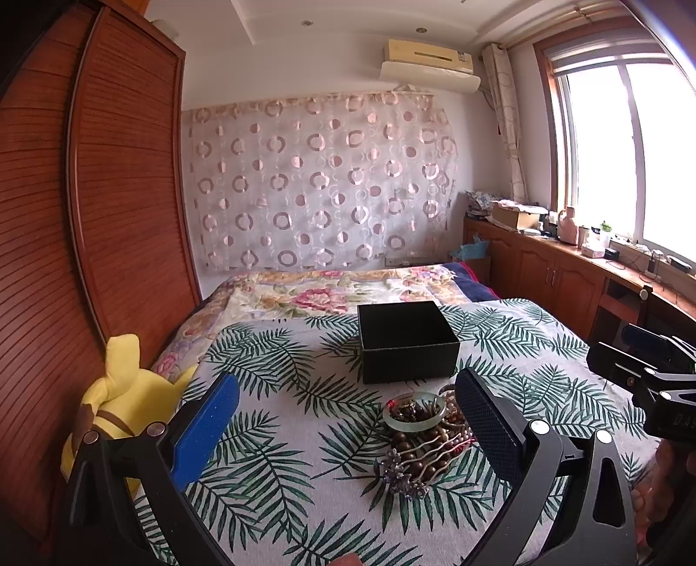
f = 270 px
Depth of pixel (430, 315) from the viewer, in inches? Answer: 17.1 in
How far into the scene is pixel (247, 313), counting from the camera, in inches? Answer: 44.4 in
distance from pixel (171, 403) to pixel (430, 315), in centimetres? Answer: 60.9 cm
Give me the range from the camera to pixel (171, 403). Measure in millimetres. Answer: 502 mm
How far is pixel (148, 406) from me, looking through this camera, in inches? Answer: 17.4 in
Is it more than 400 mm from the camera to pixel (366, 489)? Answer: no
